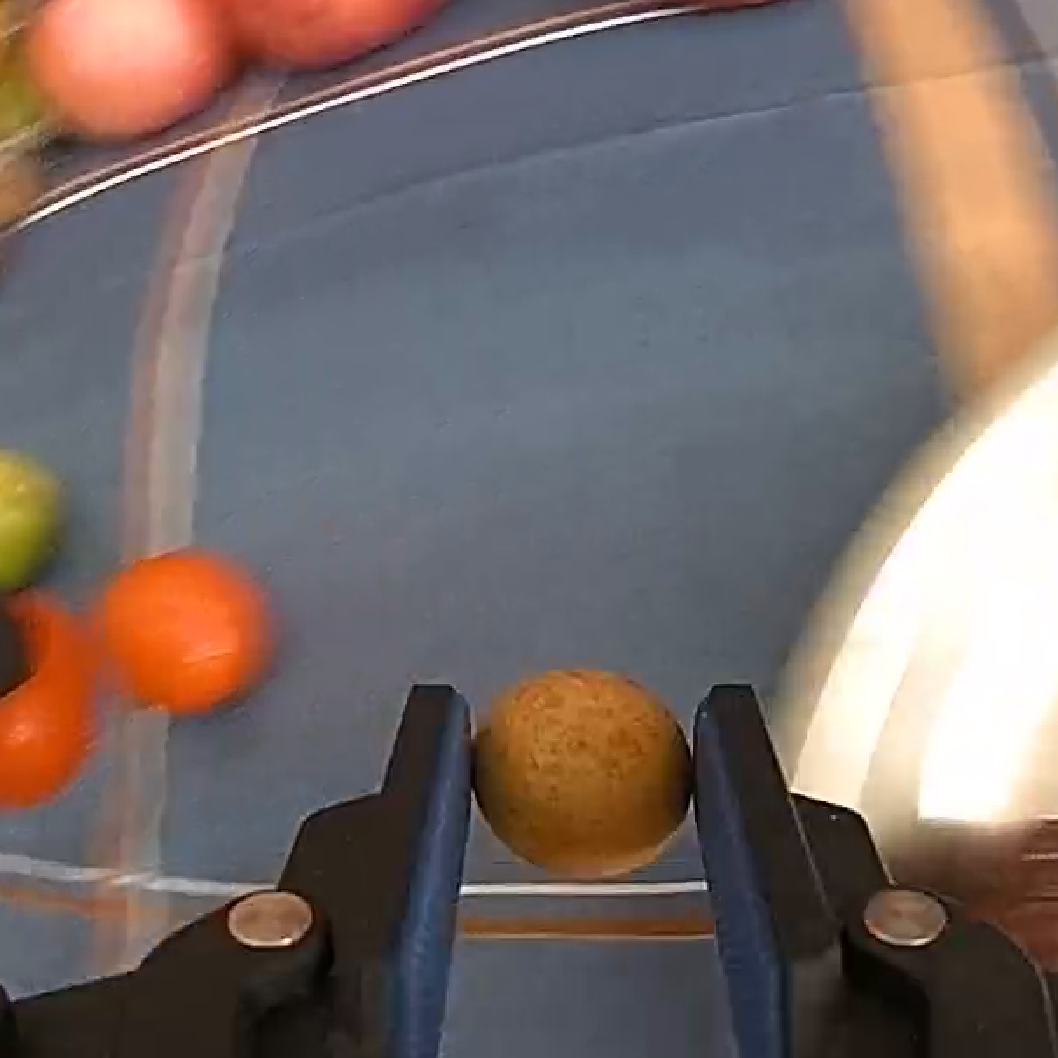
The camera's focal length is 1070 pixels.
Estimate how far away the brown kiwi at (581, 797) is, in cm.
13.2
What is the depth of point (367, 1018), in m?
0.07
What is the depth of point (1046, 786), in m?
0.17
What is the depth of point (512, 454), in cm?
23.1
